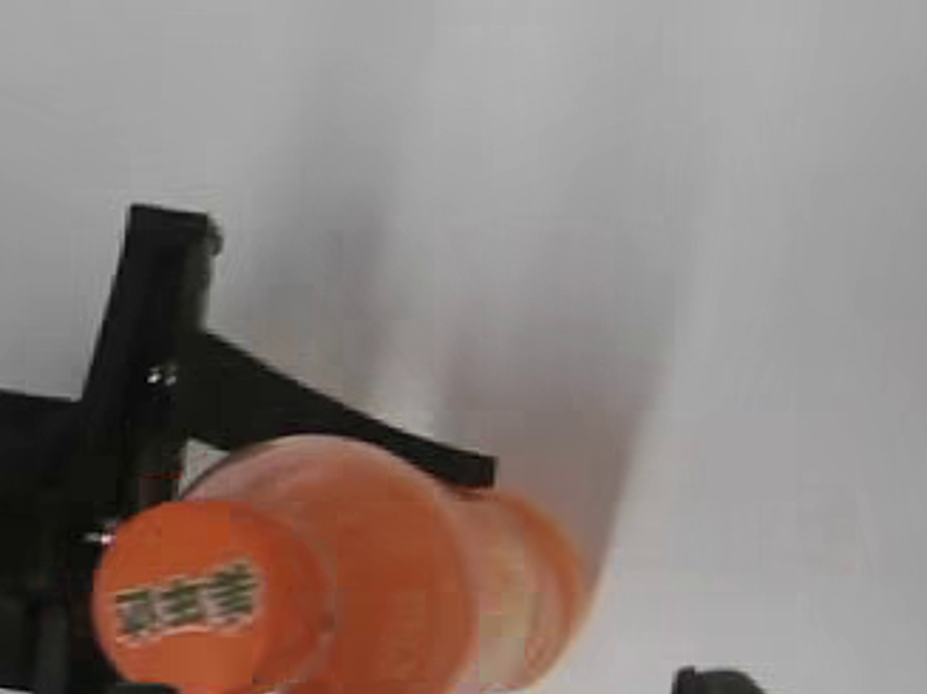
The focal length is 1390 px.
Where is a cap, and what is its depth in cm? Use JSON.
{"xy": [211, 596], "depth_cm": 19.7}
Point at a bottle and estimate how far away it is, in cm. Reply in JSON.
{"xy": [330, 601], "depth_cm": 21.2}
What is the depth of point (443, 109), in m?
0.447
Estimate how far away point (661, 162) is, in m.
0.429
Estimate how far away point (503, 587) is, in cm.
29.5
